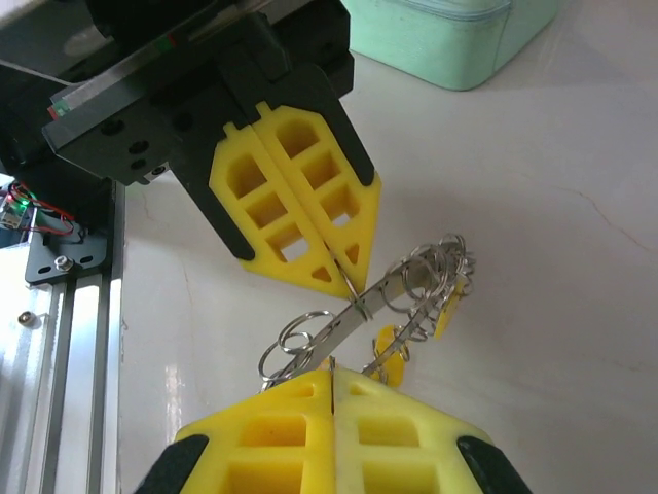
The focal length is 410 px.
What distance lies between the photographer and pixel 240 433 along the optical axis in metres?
0.066

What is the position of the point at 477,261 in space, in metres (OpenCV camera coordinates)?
(0.122, 0.012, 0.327)

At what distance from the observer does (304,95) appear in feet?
0.379

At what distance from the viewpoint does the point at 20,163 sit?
0.307m

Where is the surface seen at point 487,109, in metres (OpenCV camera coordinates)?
(0.172, -0.147, 0.431)

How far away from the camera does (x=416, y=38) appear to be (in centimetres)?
42.9

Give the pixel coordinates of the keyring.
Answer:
(396, 283)

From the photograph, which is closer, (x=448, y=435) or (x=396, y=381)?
(x=448, y=435)

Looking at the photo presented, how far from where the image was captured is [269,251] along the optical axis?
0.120 m

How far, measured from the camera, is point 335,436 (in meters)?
0.064

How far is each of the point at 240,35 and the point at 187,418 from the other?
24.8cm

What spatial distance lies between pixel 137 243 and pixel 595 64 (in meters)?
0.535

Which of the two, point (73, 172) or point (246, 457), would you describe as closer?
point (246, 457)

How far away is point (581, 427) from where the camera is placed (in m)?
0.254

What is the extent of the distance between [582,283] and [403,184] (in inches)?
6.60

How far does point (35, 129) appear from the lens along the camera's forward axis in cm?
29.4

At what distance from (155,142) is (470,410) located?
0.246 meters

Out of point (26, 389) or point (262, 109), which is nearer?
point (262, 109)
